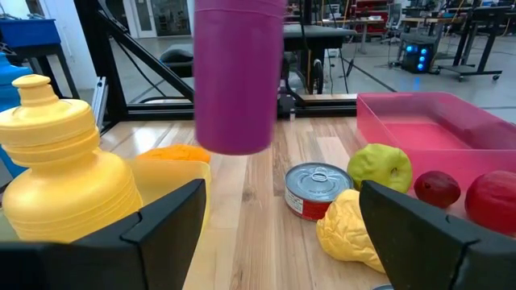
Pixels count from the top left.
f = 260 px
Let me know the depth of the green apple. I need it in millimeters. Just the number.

304

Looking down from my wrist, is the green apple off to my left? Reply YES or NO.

NO

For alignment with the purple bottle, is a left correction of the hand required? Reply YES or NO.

YES

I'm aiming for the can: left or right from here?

right

